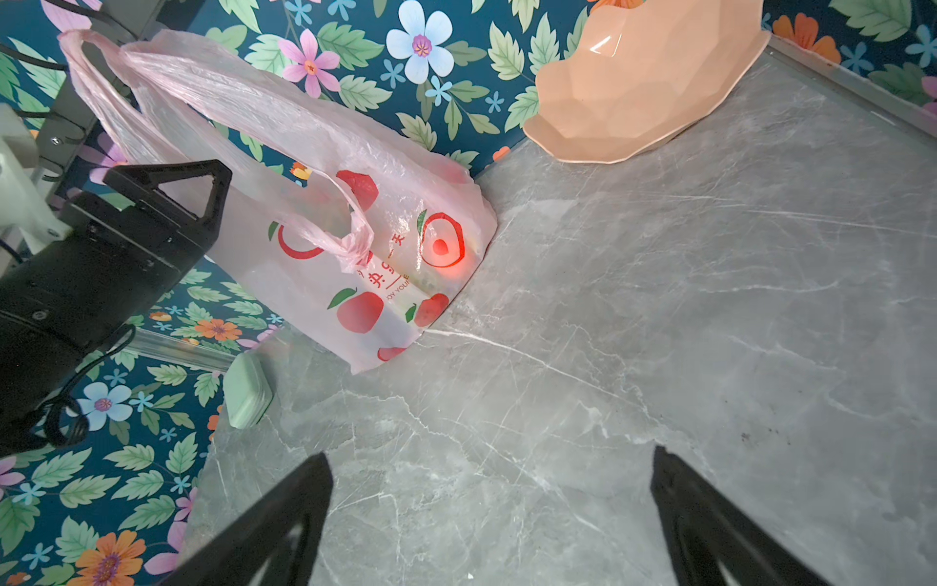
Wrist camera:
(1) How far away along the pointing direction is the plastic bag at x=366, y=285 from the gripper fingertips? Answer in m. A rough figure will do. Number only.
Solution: 0.28
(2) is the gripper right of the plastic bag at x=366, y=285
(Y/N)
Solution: Y
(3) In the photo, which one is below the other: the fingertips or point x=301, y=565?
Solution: point x=301, y=565
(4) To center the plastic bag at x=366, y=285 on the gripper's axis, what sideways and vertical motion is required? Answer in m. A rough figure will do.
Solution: 0.14 to the left; 0.09 down
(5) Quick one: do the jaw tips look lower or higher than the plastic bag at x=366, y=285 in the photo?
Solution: lower
